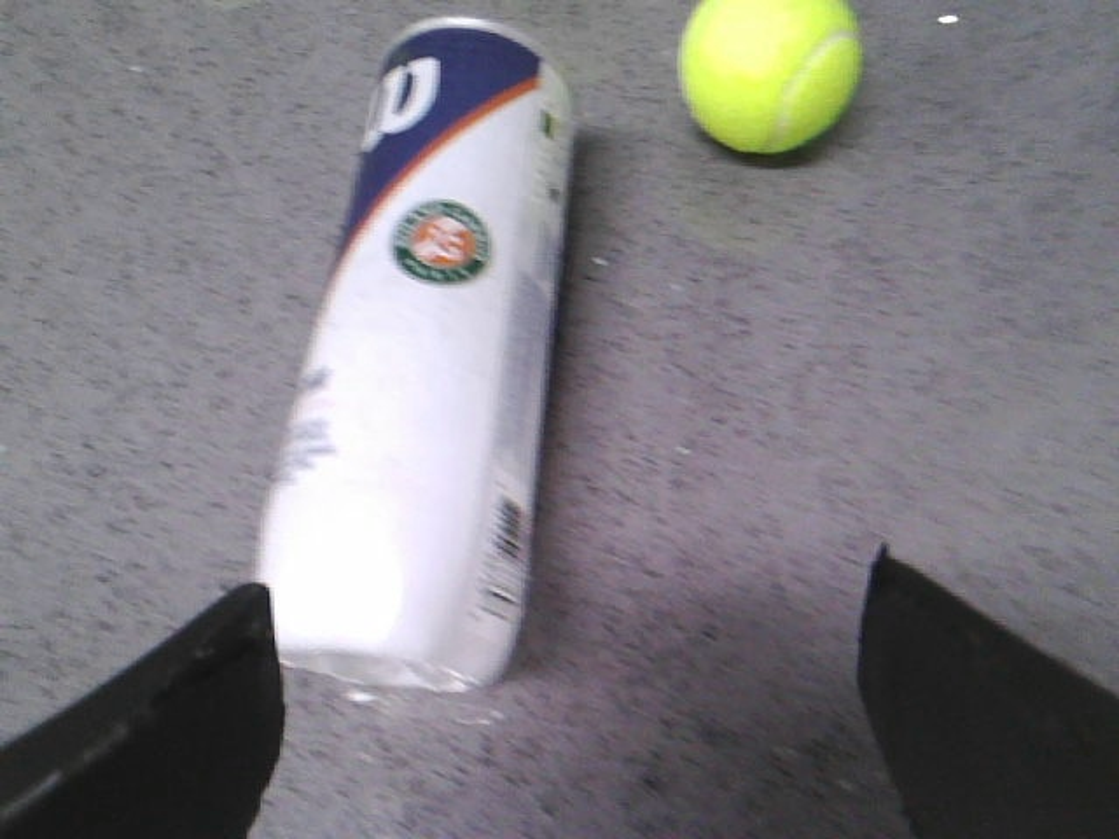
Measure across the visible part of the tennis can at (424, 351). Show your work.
True size ≈ 7.1 cm
Opposite edges: (311, 339), (548, 366)
Apparent size = sqrt((548 - 311)^2 + (366 - 339)^2) = 239 px
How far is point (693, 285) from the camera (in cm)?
32.9
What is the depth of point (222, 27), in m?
0.409
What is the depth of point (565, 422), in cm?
30.6
